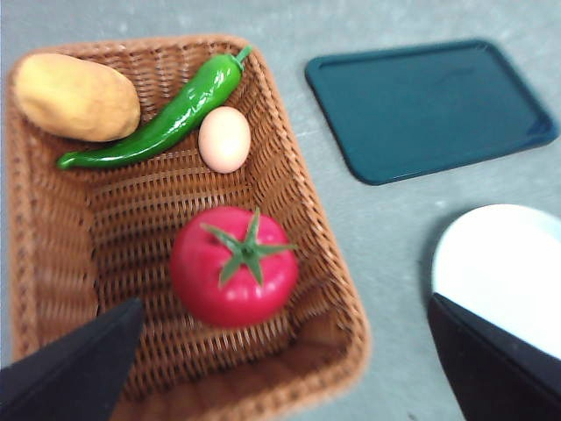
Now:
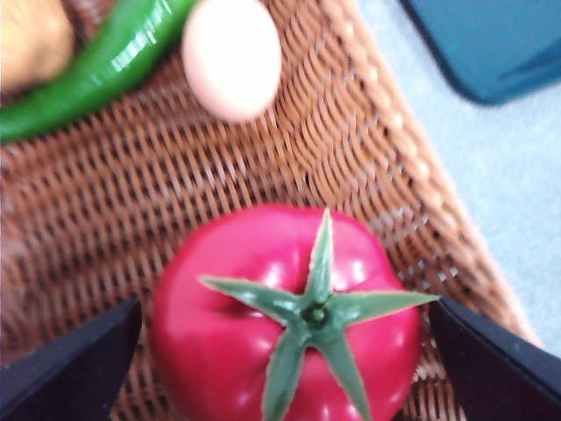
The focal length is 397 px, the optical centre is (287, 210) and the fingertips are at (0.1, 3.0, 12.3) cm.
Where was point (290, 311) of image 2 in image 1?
[237, 248]
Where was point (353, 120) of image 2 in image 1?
[283, 177]
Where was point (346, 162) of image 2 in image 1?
[278, 200]
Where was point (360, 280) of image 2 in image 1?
[270, 242]
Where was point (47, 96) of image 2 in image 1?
[122, 147]
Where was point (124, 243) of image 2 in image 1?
[152, 231]
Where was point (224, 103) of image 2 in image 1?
[217, 162]
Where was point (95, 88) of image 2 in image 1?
[148, 146]
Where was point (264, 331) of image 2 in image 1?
[224, 254]
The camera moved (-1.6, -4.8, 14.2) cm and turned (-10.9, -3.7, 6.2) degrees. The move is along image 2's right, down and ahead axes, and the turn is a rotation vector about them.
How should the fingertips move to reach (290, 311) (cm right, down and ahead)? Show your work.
In image 1: (237, 248)
Lens distortion: small
With the camera's turn undone = (237, 248) rotated by (10.9, 3.7, -6.2) degrees = (263, 176)
Shift in y = 176 − 311 = -135 px
Pixels from centre = 176 − 210 = -34 px
Depth = (focal length × move down − pixels from centre × move ahead) / shift = (397 × (-4.8) − (-34) × 14.2) / (-135) = (-1905.6 − (-482.8)) / (-135) = -1422.8 / (-135) = 10.5 cm
Right of the camera = (x − centre x) × depth / focal length = (290 − 287) × 10.5 / 397 = 0.1 cm
Down from the camera = (y − centre y) × depth / focal length = (311 − 210) × 10.5 / 397 = 2.7 cm
Offset = (right, down, depth) − fingertips = (0.1, 2.7, 10.5) − (0.1, 3.0, 12.3) = (0.0, -0.3, -1.8) cm
Would the fingertips close on that exact spot? yes
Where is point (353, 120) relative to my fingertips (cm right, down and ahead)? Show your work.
In image 1: (283, 177)
Lens distortion: small
With the camera's turn undone = (283, 177) rotated by (10.9, 3.7, -6.2) degrees = (301, 98)
Shift in x = 301 − 353 = -52 px
Pixels from centre = 301 − 287 = 14 px
Depth = (focal length × move right − pixels from centre × move ahead) / shift = (397 × (-1.6) − 14 × 14.2) / (-52) = (-635.2 − 198.8) / (-52) = -834 / (-52) = 16.0 cm
Right of the camera = (x − centre x) × depth / focal length = (353 − 287) × 16.0 / 397 = 2.7 cm
Down from the camera = (y − centre y) × depth / focal length = (120 − 210) × 16.0 / 397 = -3.6 cm
Offset = (right, down, depth) − fingertips = (2.7, -3.6, 16.0) − (0.1, 3.0, 12.3) = (2.6, -6.6, 3.7) cm
Would the fingertips close on that exact spot? no
